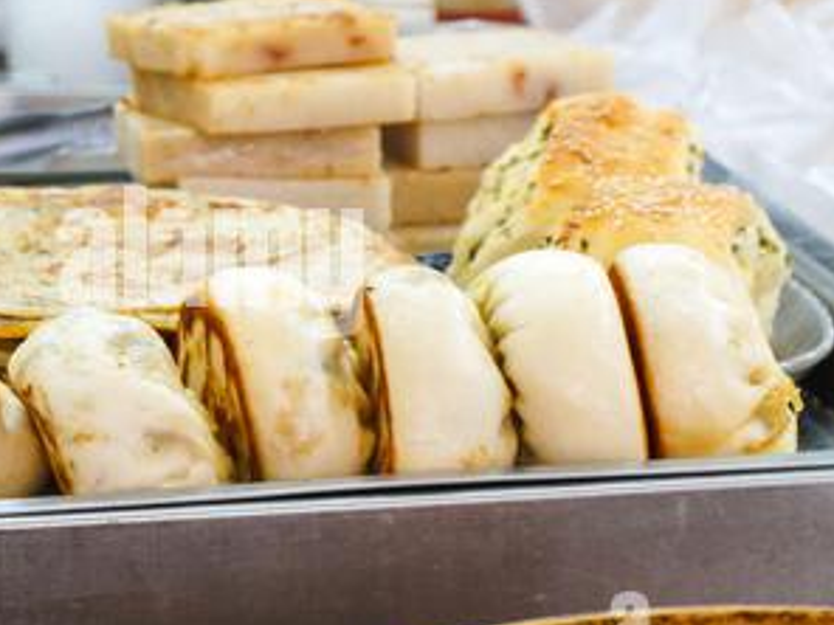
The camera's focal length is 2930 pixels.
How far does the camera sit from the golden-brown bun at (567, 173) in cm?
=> 102.2 centimeters.
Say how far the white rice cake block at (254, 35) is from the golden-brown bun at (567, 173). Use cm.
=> 18.6 centimeters.
